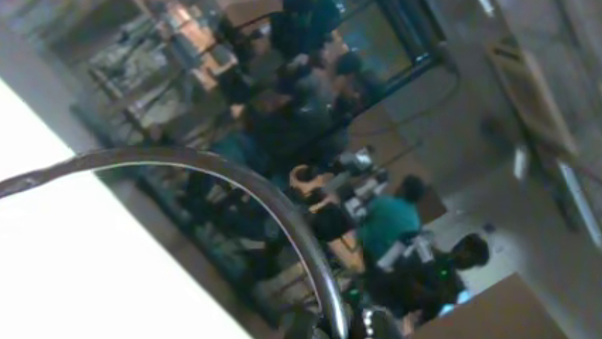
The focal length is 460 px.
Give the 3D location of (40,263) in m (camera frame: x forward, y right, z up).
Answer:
(0.487, -0.262, -0.095)

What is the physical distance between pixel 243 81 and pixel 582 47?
1.941m

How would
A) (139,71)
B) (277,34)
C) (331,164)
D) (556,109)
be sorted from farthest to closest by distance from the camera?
(556,109) > (331,164) > (277,34) > (139,71)

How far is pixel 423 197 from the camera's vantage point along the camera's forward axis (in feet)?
9.996

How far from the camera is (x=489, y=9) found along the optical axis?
2.901 metres

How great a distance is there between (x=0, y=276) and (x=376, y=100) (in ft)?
8.338

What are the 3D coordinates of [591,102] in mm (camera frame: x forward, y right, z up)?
(2720, 1826, 424)

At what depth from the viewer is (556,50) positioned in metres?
2.666

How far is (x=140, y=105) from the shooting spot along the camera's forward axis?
95.25 inches

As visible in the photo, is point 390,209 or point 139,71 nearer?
point 139,71

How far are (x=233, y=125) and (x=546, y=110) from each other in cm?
216.4

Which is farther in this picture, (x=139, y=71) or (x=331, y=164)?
(x=331, y=164)

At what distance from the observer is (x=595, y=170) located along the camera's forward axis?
310.7cm

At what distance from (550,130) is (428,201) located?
1083mm

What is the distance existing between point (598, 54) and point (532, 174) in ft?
3.319

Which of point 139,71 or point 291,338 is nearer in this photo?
point 291,338

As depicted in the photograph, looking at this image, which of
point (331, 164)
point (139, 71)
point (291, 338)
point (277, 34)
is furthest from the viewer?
point (331, 164)

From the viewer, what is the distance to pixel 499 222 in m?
3.187

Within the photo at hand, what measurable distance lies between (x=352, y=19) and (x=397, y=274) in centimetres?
155.6

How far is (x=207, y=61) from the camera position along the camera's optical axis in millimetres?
2468

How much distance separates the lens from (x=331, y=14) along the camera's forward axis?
8.761 ft

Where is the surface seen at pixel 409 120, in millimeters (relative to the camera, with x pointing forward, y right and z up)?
(2935, 704, 316)

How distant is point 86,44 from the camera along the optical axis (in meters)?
2.301
